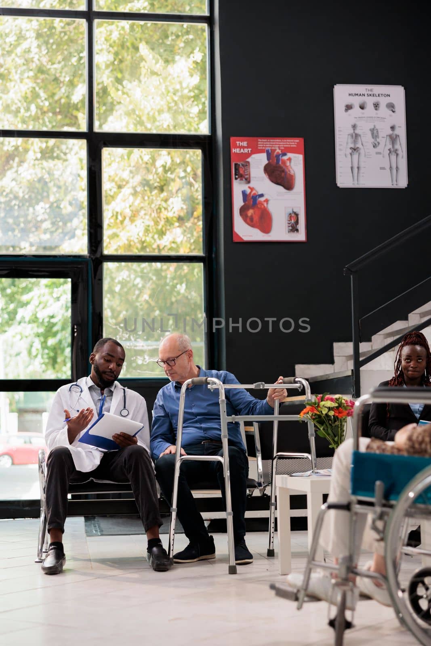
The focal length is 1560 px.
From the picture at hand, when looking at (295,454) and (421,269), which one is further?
(421,269)

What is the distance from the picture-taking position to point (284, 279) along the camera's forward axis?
11.7 meters

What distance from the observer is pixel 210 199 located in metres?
12.1

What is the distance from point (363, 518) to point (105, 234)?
7.68 m

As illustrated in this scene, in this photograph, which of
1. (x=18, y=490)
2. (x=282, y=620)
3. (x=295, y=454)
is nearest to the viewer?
(x=282, y=620)

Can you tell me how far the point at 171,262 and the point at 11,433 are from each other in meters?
1.79

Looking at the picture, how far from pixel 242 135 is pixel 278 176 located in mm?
411

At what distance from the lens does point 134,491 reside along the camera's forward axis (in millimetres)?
7215

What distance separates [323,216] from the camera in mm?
11836

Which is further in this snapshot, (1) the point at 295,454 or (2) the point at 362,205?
(2) the point at 362,205

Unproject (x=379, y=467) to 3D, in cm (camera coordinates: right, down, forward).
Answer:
(43, 38, 412)

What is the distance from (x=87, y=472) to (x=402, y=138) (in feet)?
18.1

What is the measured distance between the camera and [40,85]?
11836 millimetres

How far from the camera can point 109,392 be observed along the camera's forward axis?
8.25m

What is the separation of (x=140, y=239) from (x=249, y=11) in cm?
194

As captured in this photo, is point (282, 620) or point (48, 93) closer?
point (282, 620)

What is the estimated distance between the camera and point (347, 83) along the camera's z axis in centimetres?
1209

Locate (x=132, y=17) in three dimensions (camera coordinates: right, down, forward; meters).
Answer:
(-0.64, -2.38, 12.15)

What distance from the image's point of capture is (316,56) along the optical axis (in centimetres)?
1205

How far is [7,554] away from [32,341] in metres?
3.80

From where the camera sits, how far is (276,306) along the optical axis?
11.6 m

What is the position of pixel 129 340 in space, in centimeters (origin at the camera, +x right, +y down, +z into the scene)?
(-65, 14, 1177)

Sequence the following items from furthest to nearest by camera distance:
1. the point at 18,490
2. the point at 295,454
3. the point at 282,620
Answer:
the point at 18,490 > the point at 295,454 > the point at 282,620
